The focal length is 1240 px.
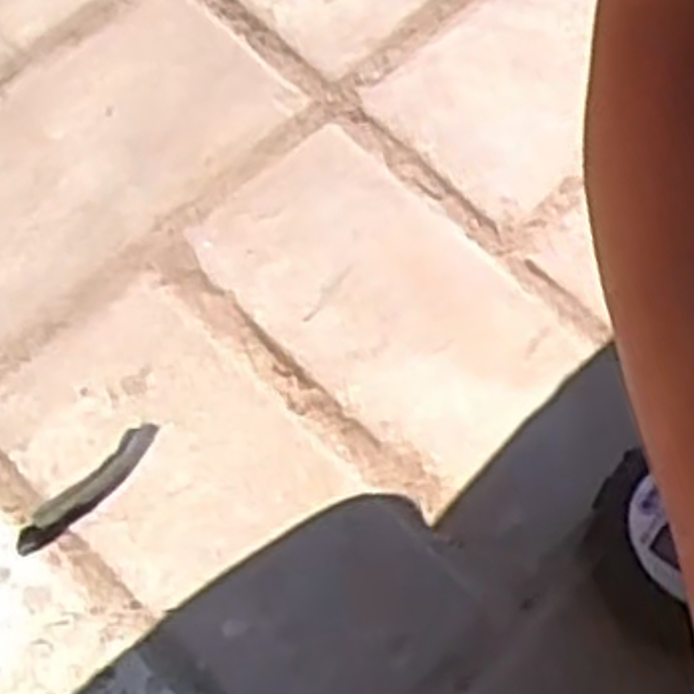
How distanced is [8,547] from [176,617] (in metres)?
0.065

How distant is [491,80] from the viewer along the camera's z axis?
1.712 feet

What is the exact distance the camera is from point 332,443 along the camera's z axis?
1.512ft

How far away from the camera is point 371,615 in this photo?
0.434 metres

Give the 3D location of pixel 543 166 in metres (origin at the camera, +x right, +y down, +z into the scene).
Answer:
(0.081, -0.074, 0.508)

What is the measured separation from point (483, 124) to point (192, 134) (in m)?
0.120

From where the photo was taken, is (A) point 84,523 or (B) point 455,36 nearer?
(A) point 84,523

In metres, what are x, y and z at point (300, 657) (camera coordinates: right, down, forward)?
(-0.016, 0.106, 0.427)

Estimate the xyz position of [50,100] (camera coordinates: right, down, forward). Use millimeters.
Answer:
(-121, -101, 505)

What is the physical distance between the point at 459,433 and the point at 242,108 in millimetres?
165

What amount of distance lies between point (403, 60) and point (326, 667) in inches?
9.91

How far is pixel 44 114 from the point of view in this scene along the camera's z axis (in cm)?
50.3

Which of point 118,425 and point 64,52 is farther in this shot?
point 64,52

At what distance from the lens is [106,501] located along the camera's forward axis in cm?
44.6

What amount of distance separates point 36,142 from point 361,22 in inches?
5.72

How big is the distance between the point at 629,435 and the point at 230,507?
5.88 inches

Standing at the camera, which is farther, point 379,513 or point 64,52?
point 64,52

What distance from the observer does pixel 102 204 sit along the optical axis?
495 millimetres

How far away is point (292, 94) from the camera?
518 millimetres

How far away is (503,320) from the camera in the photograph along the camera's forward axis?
0.482m

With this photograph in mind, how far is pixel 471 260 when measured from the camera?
0.492 m
